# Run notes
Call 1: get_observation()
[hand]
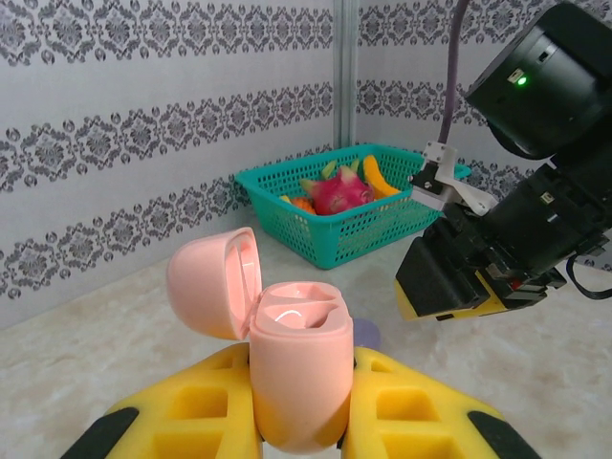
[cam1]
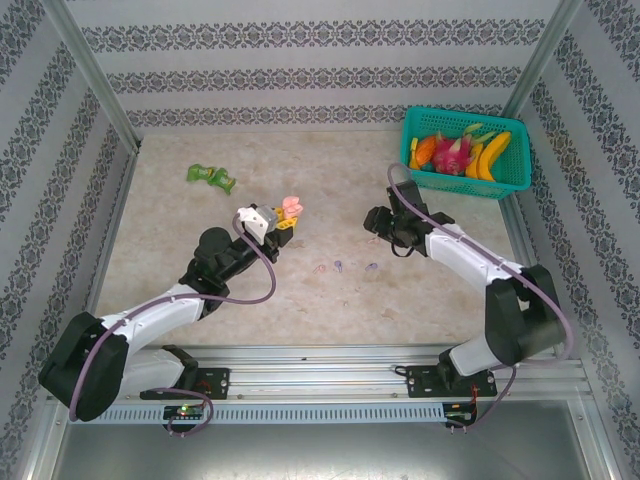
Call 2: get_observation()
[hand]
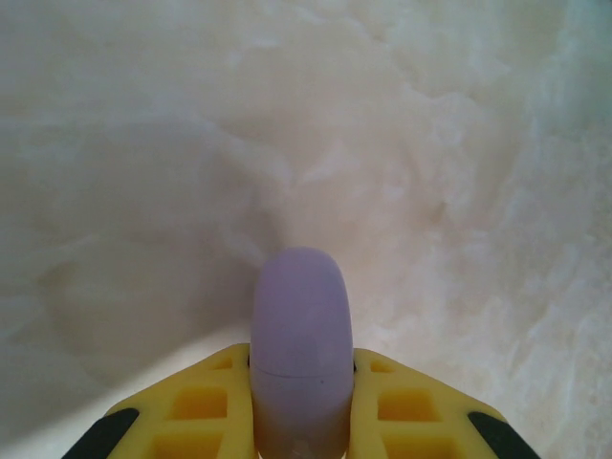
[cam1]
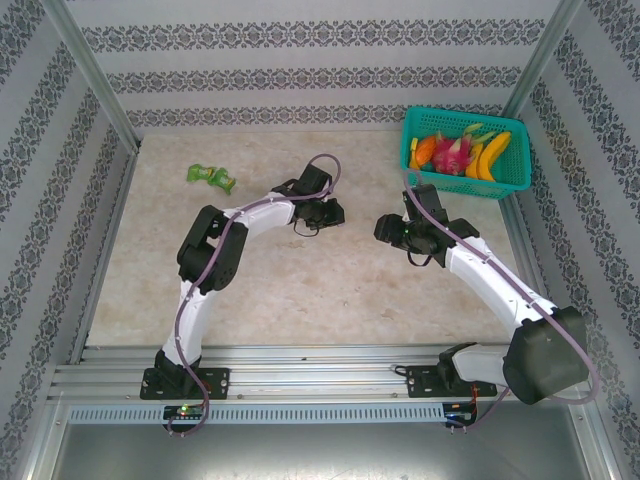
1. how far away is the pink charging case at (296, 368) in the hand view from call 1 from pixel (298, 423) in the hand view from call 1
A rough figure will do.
~1 cm
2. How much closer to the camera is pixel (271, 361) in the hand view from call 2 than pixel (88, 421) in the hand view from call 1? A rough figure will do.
28 cm
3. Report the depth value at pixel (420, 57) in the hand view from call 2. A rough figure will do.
~14 cm
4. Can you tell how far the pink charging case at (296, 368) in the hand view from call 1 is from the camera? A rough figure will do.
~6 cm
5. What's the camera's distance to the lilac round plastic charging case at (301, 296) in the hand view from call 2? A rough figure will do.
~8 cm
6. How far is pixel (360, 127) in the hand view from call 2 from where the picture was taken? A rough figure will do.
~13 cm
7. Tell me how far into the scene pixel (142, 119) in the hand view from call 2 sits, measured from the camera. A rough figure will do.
~9 cm
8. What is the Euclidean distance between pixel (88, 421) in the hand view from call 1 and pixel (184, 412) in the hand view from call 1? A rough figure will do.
~36 cm
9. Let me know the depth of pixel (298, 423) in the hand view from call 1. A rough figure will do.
~7 cm
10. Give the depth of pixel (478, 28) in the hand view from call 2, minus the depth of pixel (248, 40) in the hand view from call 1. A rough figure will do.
-47 cm
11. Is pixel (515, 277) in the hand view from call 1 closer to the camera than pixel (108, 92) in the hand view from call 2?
no
